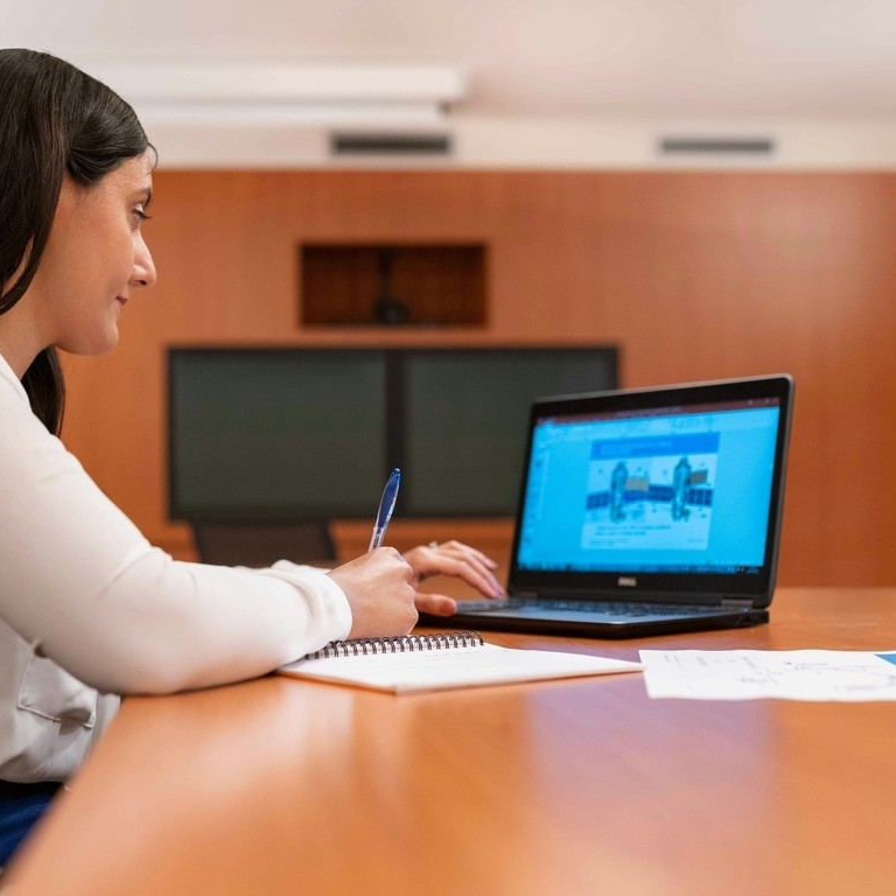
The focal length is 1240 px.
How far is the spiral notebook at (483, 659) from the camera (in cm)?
94.6
